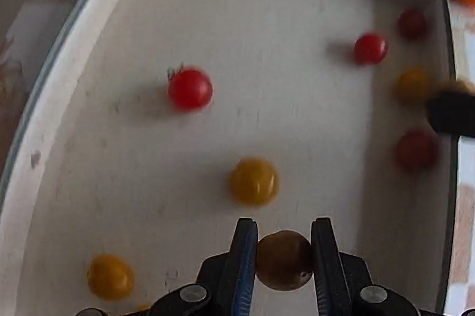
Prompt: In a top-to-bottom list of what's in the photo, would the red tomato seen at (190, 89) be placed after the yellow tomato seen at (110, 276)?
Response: No

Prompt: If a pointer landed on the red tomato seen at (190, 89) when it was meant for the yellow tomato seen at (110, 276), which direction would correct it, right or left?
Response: Left

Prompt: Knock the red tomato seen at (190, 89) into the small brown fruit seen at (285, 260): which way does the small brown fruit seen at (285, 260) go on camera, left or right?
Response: Right

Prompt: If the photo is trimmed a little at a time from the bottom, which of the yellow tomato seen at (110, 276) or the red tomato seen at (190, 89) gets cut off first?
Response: The yellow tomato

